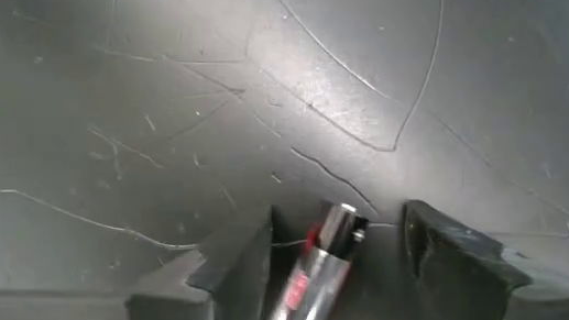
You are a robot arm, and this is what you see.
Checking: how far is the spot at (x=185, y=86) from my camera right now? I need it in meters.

0.108 meters

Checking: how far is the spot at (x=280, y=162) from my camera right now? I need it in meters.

0.104 meters

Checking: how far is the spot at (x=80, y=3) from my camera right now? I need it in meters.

0.114 meters

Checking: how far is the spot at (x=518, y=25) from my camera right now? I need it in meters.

0.101 meters

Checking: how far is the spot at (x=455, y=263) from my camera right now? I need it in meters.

0.076 meters

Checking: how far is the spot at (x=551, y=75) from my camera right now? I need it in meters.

0.100 meters

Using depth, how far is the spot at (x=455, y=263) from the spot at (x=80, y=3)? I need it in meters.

0.129 meters

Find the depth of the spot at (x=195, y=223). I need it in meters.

0.105 meters

